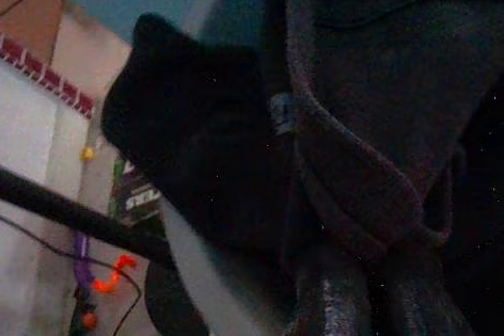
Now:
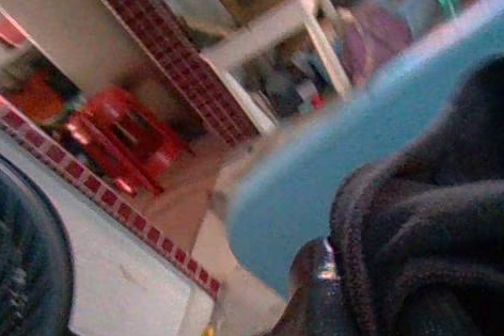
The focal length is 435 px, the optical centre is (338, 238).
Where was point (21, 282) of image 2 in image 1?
out of view
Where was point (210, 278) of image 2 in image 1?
[80, 94]
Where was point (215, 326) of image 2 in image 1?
[93, 147]
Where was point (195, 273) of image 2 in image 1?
[58, 86]
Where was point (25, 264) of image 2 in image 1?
out of view
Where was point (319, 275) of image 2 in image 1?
on the gripper
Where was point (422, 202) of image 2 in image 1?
moved
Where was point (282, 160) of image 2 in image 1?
out of view
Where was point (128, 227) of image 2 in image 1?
out of view
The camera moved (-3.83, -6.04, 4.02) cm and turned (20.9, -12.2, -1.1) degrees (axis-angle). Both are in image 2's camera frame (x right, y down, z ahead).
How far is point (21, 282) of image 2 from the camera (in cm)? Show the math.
Same point in image 1: out of view, so can't triangulate
Depth by eye ≈ 34.0 cm
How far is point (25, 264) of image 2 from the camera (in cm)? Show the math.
Same point in image 1: out of view, so can't triangulate
Depth by eye ≈ 34.0 cm
